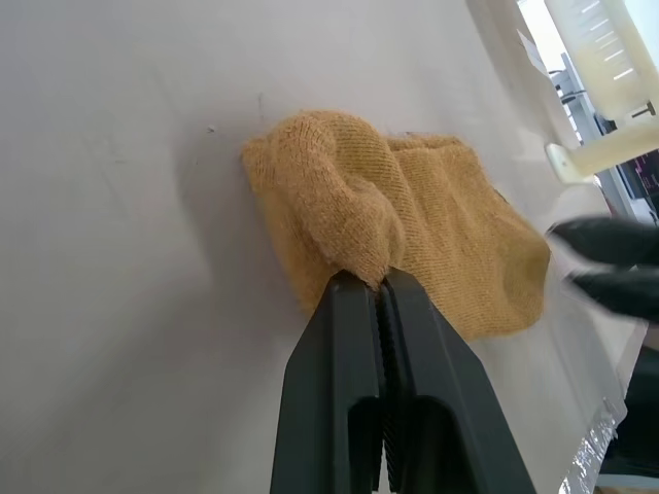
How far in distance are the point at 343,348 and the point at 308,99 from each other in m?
0.10

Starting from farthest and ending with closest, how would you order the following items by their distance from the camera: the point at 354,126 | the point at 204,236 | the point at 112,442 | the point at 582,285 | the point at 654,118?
1. the point at 654,118
2. the point at 582,285
3. the point at 354,126
4. the point at 204,236
5. the point at 112,442

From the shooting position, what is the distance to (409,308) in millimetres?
74

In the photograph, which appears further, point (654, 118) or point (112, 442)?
point (654, 118)

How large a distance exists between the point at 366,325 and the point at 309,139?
2.05 inches

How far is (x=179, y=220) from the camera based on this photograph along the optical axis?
9.2 cm

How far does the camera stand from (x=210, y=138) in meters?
0.11

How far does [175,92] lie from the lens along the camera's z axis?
10.4 cm

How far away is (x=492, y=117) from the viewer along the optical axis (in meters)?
0.31

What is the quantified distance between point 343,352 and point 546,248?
0.17 m

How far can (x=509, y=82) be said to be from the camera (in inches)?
15.42

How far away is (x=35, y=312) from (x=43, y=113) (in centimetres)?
4.1

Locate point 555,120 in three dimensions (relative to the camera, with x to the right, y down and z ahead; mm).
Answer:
(270, -155, 481)

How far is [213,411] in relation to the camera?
0.271 feet

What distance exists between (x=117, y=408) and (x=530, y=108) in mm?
460

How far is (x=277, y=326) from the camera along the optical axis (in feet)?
0.32

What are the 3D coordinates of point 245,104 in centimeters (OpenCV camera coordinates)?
(-2.5, -4.3, 11.9)

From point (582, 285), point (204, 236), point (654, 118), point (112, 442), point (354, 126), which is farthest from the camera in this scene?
point (654, 118)

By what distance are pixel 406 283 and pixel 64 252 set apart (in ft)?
0.21

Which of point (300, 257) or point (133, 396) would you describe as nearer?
point (133, 396)

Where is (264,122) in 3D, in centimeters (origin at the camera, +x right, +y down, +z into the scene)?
(-2.0, -3.8, 12.1)

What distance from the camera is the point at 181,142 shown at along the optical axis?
10.0 cm

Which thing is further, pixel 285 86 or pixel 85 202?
pixel 285 86
